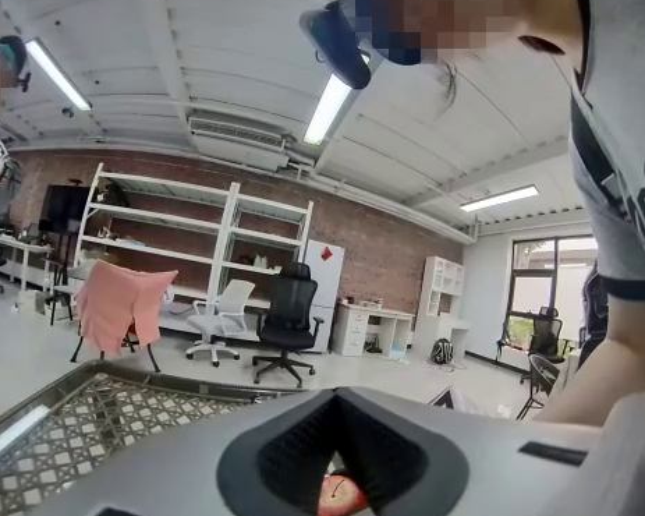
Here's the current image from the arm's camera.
depth check: the spot at (x=413, y=151) vs the spot at (x=511, y=279), which is farther
the spot at (x=511, y=279)
Give me the range from the camera to the spot at (x=197, y=335).
7.1 ft
Estimate the camera's range to the spot at (x=276, y=375).
5.5 ft
What is the distance between the camera and the spot at (x=219, y=138)?
8.0 ft
Along the viewing direction, how far away is the spot at (x=337, y=311)?
9.9 ft
Where along the depth axis is the spot at (x=452, y=156), counting from the camera?
7.8 ft
